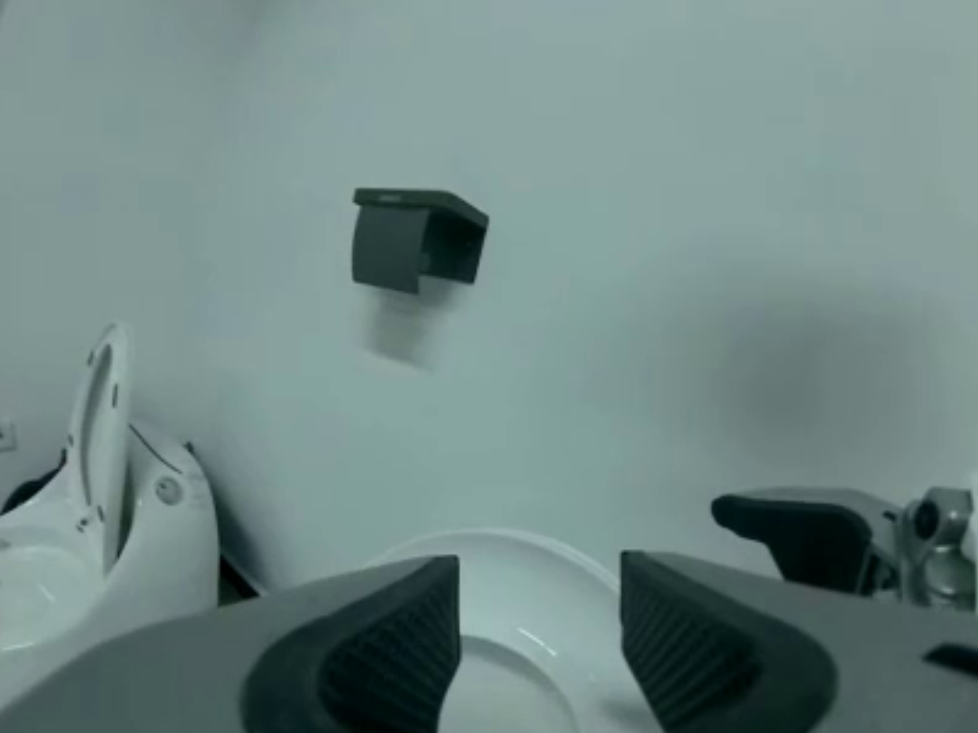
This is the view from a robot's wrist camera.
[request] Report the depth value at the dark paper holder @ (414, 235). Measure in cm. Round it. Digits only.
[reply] 45
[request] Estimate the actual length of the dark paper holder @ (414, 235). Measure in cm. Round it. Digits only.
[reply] 19
